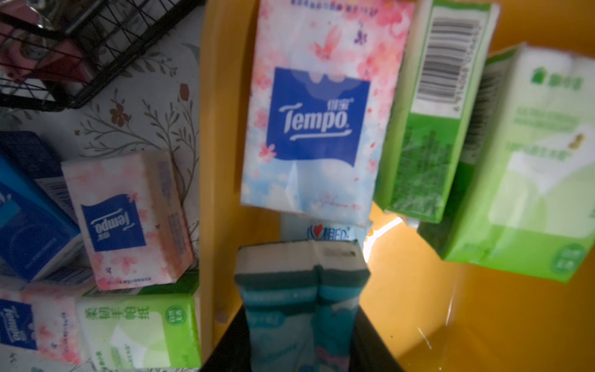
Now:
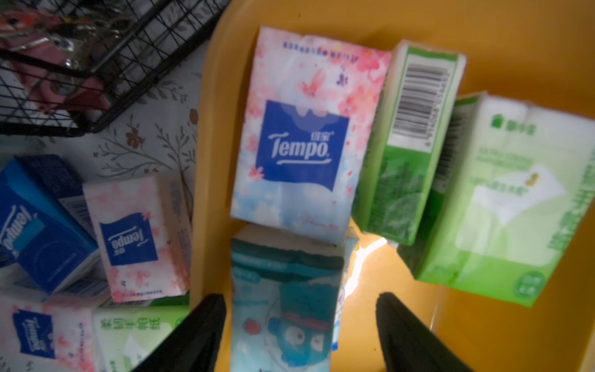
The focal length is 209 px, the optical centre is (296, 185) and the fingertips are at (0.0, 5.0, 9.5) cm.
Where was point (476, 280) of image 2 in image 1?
[509, 257]
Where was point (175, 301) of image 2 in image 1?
[166, 290]
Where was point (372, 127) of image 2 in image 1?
[396, 91]
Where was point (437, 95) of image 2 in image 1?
[467, 52]
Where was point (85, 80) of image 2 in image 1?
[59, 44]
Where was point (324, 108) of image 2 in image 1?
[342, 71]
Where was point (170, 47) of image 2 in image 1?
[157, 12]
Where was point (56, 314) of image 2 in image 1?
[36, 303]
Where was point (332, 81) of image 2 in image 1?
[349, 40]
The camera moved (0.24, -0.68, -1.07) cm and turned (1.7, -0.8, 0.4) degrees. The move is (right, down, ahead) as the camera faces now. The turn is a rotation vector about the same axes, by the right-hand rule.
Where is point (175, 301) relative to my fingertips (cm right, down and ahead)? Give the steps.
Same point in image 1: (166, 290)
Lens distortion: small
Without the rotation = (166, 290) rotated by (-1.7, 0.8, -0.4) degrees = (169, 298)
Parallax in x = 169 - 175 = -6 px, too small to triangulate
Depth by eye ≈ 13.8 cm
Right of the camera ≈ -8.0 cm
Down from the camera ≈ 7.2 cm
Offset = (right, down, depth) - fingertips = (-8.0, 7.2, 13.8) - (0.0, 5.0, 9.5) = (-8.0, 2.2, 4.3) cm
Between the fingers? no
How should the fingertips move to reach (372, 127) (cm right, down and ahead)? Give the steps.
Same point in image 1: (396, 91)
Lens distortion: small
Without the rotation = (396, 91) rotated by (-1.7, 0.8, -0.4) degrees = (398, 97)
Parallax in y = 97 - 127 = -30 px
Pixels from centre = 97 - 185 = -88 px
Depth = (focal length × move down - pixels from centre × move ahead) / parallax = (209 × (-0.68) - (-88) × (-1.07)) / (-30) = (-142.12 - 94.16) / (-30) = -236.28 / (-30) = 7.9 cm
Right of the camera = (x - centre x) × depth / focal length = (372 - 296) × 7.9 / 209 = 2.9 cm
Down from the camera = (y - centre y) × depth / focal length = (127 - 185) × 7.9 / 209 = -2.2 cm
Offset = (right, down, depth) - fingertips = (2.9, -2.2, 7.9) - (0.0, 5.0, 9.5) = (2.9, -7.2, -1.6) cm
Between the fingers? no
